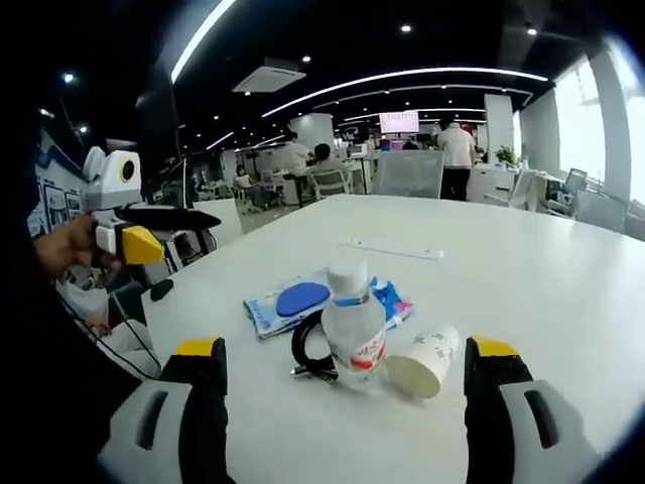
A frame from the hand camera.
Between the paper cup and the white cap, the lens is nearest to the white cap.
